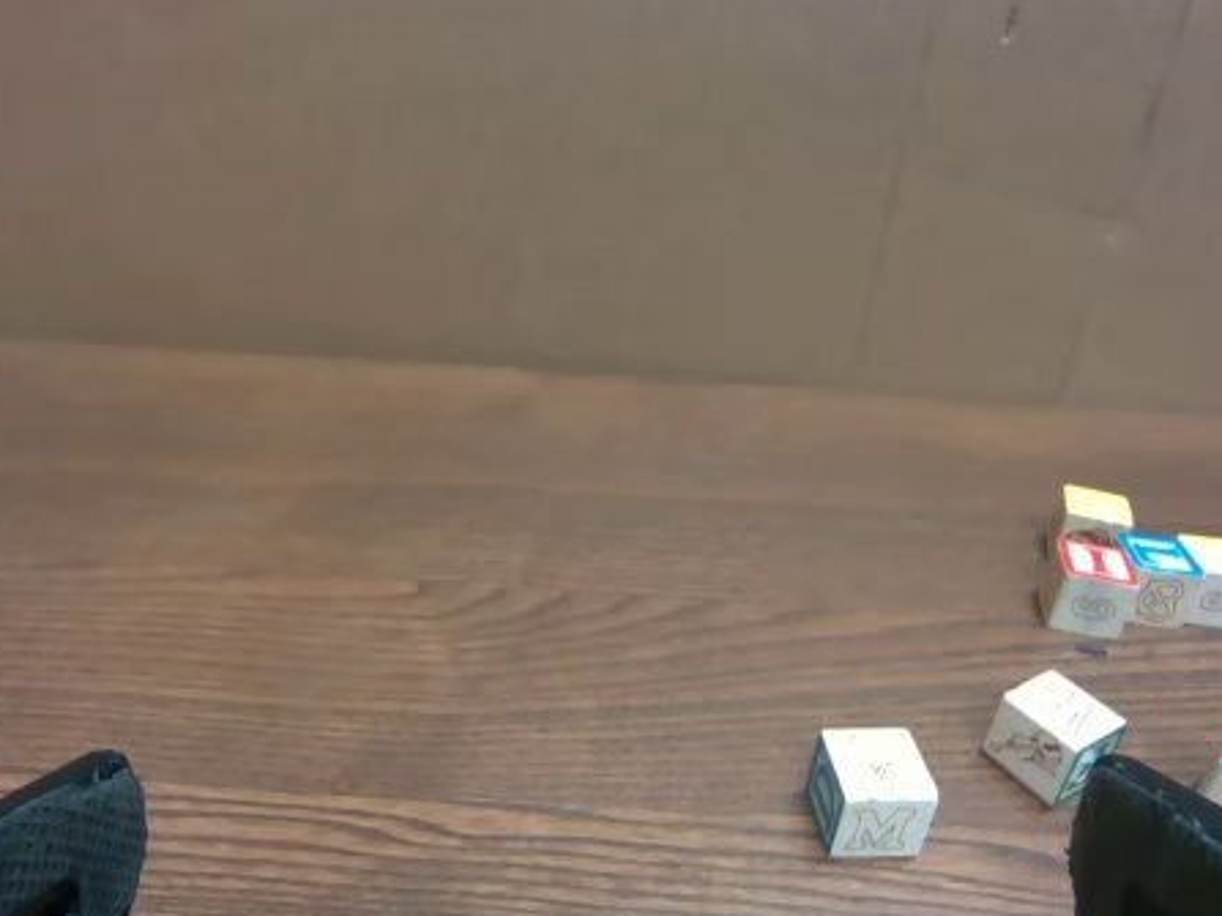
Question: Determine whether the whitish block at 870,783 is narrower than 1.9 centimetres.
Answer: No.

